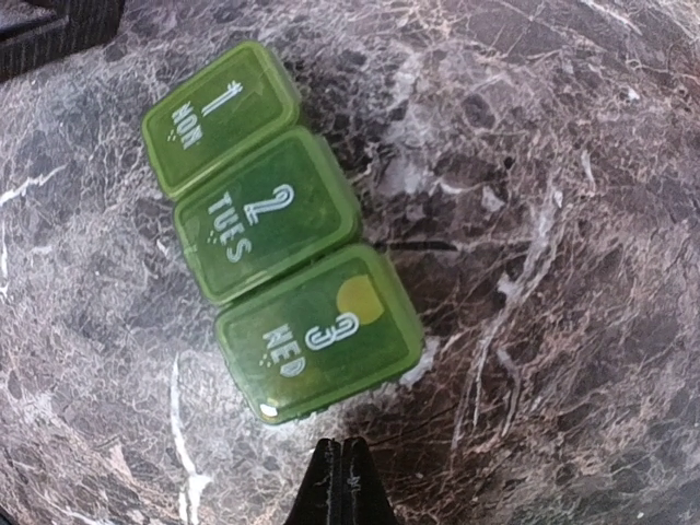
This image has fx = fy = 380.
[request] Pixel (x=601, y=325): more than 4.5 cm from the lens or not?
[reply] yes
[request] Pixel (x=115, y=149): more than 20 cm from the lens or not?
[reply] no
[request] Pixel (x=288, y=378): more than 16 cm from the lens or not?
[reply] no
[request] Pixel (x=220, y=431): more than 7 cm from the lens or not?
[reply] yes
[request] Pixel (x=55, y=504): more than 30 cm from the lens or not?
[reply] no
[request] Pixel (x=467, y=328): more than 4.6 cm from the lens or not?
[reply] yes
